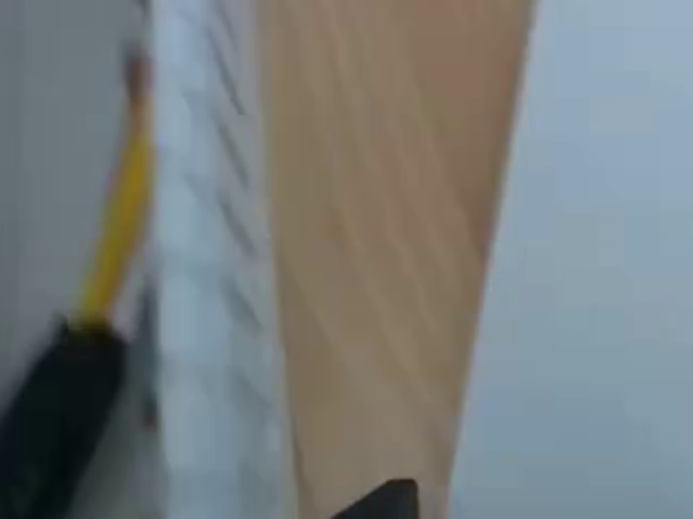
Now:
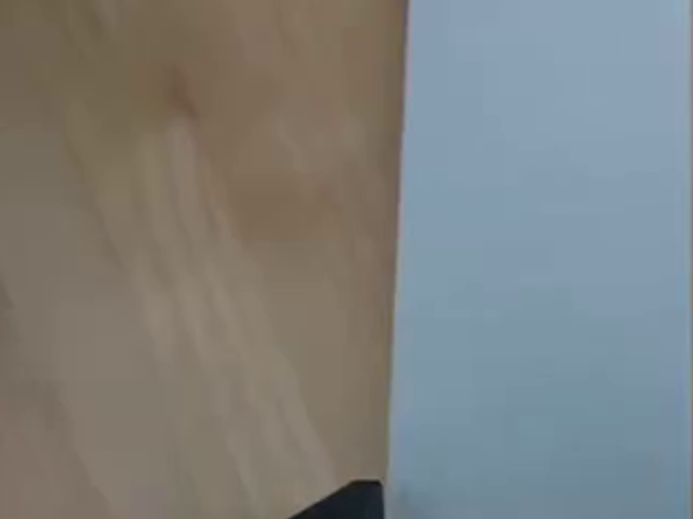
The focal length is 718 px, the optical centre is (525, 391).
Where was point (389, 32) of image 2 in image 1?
out of view
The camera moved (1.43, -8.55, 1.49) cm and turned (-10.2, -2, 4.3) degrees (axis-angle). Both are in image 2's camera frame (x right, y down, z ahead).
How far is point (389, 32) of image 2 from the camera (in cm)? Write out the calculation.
Match in image 1: out of view, so can't triangulate
Depth by eye ≈ 14.7 cm
